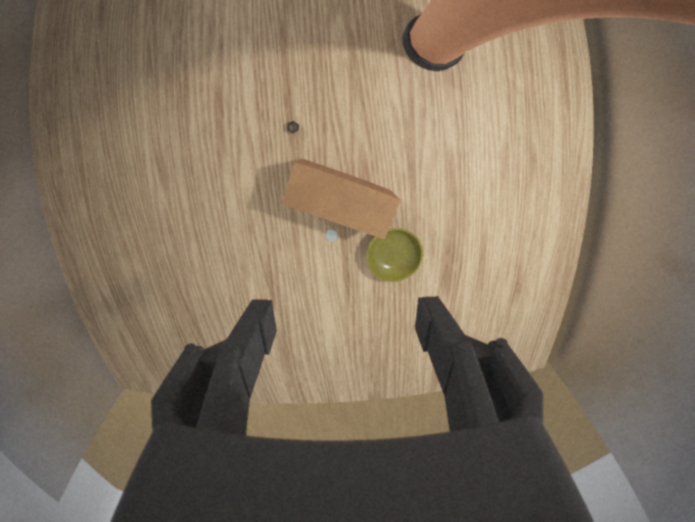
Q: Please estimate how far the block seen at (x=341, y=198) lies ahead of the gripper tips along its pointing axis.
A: 23 centimeters ahead.
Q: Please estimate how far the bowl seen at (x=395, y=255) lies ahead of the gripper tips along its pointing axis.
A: 31 centimeters ahead.
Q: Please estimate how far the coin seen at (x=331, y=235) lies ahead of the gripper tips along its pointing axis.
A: 31 centimeters ahead.
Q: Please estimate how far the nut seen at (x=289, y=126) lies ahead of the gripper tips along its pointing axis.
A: 30 centimeters ahead.
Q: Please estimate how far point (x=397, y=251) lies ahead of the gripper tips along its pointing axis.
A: 31 centimeters ahead.
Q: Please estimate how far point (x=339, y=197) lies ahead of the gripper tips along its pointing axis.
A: 23 centimeters ahead.
